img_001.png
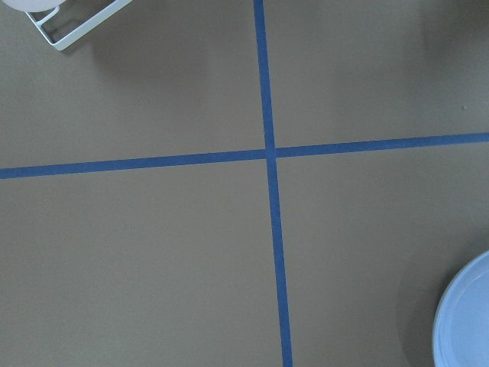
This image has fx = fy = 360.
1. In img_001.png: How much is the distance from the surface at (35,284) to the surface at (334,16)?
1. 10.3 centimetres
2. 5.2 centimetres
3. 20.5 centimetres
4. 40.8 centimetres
4
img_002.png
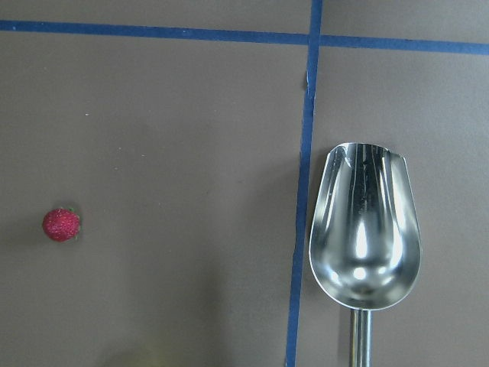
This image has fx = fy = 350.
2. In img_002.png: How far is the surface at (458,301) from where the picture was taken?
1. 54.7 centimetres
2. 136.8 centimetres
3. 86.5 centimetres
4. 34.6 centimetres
4
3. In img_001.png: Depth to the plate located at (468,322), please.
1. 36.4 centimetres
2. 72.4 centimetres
1
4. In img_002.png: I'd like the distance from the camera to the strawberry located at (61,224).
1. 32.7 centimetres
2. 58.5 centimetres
1
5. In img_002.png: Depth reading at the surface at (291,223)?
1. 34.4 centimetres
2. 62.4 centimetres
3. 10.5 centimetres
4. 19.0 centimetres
1
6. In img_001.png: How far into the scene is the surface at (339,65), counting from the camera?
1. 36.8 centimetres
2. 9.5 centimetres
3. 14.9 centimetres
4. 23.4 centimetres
1
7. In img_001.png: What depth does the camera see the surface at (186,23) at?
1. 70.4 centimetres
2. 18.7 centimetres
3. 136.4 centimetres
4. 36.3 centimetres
4
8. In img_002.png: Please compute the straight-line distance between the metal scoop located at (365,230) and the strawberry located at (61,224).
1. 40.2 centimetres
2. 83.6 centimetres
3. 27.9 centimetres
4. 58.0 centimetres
3
